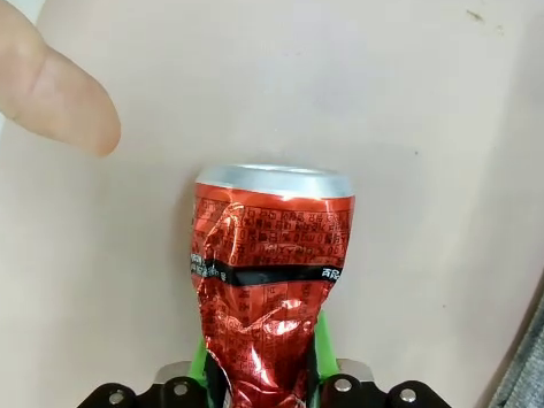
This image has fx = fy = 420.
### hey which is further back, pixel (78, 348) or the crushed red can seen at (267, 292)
pixel (78, 348)

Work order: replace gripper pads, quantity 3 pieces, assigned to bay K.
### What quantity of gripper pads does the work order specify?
The work order specifies 3 pieces.

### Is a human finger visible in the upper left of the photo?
Yes, a human finger is visible in the upper left.

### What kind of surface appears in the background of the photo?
The background is a plain, off-white surface with a few small specks.

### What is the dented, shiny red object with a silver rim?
It is a crushed metal drink can.

